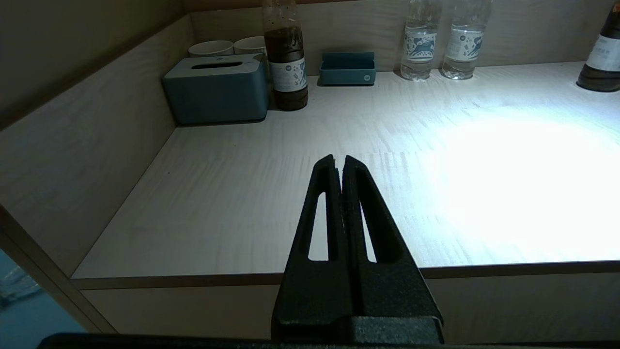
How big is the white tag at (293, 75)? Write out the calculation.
Actual size ≈ 5.8 cm
Edges: (272, 77), (306, 74)
Size in pixels = √((306 - 272)² + (77 - 74)²) = 34 px
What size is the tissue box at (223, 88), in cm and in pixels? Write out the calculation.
Actual size ≈ 16.7 cm
Edges: (166, 93), (266, 86)
Size in pixels = √((266 - 166)² + (93 - 86)²) = 100 px
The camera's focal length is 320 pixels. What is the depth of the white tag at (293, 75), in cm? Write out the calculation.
Distance from the camera = focal length × actual size / size in pixels = 320 × 5.8 / 34 = 54.6 cm
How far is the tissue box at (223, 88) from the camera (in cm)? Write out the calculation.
Distance from the camera = focal length × actual size / size in pixels = 320 × 16.7 / 100 = 53.4 cm
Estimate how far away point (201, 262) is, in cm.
32.3
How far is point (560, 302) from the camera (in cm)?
34.6
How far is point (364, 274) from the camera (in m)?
0.080
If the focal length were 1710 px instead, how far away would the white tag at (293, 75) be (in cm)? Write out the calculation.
Distance from the camera = focal length × actual size / size in pixels = 1710 × 5.8 / 34 = 291.7 cm
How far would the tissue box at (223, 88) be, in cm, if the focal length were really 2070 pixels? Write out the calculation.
Distance from the camera = focal length × actual size / size in pixels = 2070 × 16.7 / 100 = 345.7 cm
